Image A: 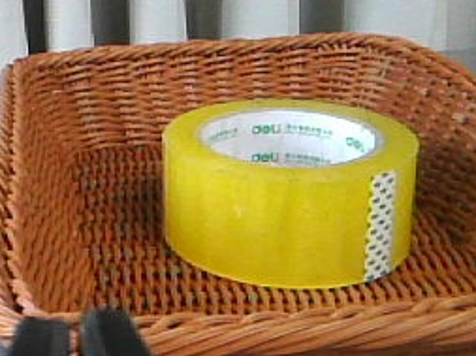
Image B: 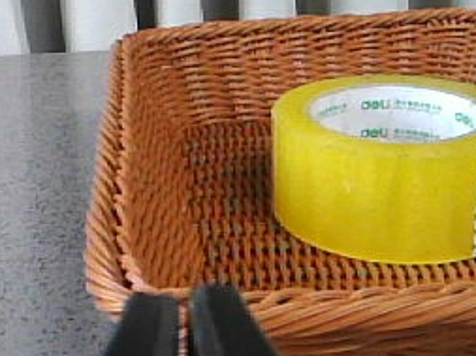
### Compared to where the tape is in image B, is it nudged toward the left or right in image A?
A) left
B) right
A)

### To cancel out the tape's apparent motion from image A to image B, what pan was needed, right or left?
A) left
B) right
B)

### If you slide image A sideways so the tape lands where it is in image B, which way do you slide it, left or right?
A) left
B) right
B)

